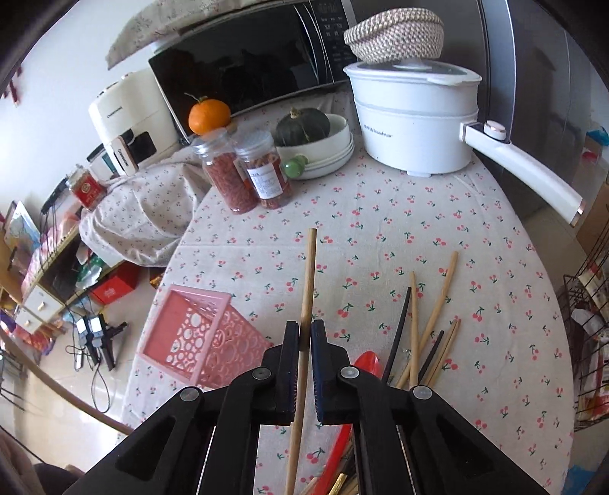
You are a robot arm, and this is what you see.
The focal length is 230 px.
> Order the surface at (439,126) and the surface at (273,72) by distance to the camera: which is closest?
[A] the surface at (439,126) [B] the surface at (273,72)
[A] the surface at (439,126)
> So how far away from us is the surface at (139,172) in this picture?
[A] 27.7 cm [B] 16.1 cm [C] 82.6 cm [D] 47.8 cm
[D] 47.8 cm
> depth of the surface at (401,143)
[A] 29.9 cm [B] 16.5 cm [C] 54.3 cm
[A] 29.9 cm
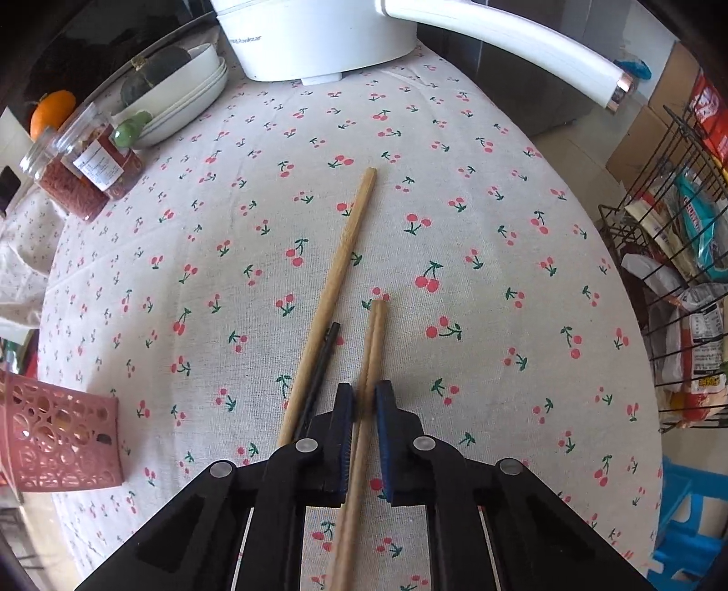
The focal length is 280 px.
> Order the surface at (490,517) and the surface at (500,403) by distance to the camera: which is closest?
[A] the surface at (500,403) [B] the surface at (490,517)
[B] the surface at (490,517)
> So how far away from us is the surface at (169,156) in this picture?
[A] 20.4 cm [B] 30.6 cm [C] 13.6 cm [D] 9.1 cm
[A] 20.4 cm
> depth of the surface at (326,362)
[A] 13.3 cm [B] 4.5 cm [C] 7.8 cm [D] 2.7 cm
[A] 13.3 cm
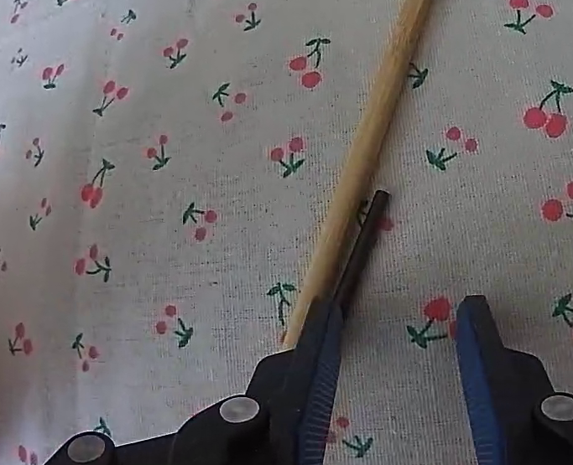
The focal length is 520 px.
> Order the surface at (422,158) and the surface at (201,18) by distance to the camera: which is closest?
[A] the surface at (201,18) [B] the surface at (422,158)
[B] the surface at (422,158)
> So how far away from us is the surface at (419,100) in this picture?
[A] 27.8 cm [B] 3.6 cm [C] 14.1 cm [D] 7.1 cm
[C] 14.1 cm
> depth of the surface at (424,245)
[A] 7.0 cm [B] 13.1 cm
[B] 13.1 cm
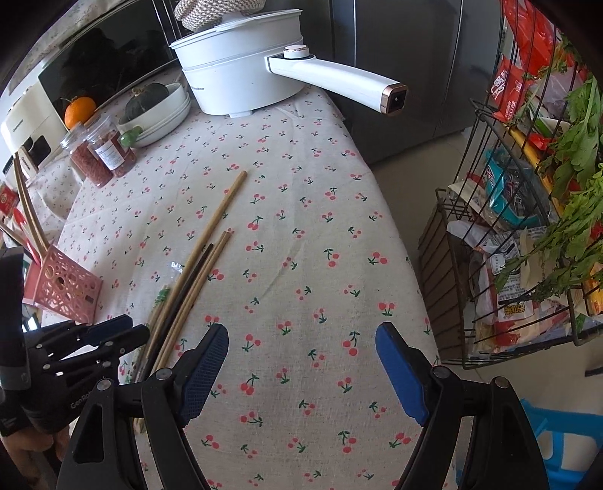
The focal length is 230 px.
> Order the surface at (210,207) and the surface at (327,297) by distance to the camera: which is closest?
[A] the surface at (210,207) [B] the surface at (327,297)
[B] the surface at (327,297)
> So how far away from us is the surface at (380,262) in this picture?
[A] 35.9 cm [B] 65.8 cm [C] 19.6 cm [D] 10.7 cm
[C] 19.6 cm
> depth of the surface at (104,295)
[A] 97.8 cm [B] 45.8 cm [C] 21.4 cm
[C] 21.4 cm
